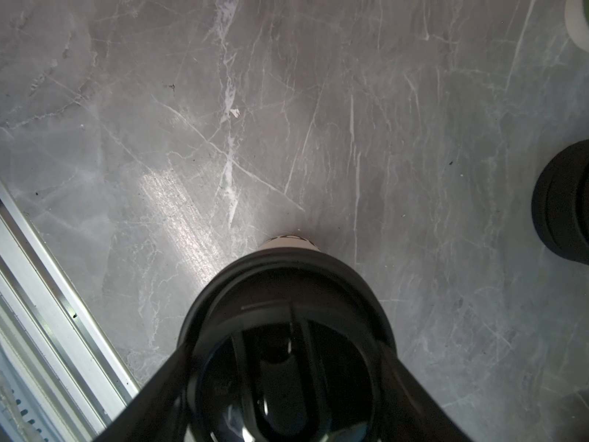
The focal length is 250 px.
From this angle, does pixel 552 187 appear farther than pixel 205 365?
Yes

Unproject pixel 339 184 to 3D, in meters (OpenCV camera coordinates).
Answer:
(0.035, -0.028, 0.200)

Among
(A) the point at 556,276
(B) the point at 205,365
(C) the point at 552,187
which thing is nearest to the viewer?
(B) the point at 205,365

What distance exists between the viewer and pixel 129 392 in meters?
0.22

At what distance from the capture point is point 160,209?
20.1 cm

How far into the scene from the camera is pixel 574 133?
0.643 ft

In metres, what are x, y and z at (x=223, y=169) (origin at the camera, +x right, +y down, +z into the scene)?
(-0.058, -0.039, 0.198)

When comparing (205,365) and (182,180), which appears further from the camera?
(182,180)

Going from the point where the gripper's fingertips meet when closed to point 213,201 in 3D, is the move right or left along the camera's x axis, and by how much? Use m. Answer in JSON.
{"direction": "left", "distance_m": 0.062}

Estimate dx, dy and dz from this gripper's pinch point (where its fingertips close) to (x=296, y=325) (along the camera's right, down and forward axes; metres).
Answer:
(0.006, -0.016, -0.014)

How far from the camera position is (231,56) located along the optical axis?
0.19m

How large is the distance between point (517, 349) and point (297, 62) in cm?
28.3

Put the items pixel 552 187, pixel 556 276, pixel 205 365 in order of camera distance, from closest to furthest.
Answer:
pixel 205 365
pixel 552 187
pixel 556 276

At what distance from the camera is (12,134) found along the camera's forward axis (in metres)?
0.19

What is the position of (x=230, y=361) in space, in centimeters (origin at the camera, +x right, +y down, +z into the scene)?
(-2.2, 4.4, 8.4)

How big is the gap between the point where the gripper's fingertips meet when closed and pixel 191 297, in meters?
0.14

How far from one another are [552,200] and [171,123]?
290mm

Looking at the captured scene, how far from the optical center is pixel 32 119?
0.19 m

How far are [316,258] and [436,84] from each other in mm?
176

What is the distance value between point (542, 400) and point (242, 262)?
0.957ft

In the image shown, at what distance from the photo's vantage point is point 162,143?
19.5 centimetres

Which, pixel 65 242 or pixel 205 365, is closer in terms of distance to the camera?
pixel 205 365

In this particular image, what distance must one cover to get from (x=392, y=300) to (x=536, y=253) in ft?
0.39

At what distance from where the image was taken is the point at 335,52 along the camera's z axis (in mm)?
187

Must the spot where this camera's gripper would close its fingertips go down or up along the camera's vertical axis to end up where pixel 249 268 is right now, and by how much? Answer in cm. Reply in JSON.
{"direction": "up", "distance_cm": 3.1}

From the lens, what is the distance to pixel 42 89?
7.41 inches

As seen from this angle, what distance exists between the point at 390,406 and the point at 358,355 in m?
0.01
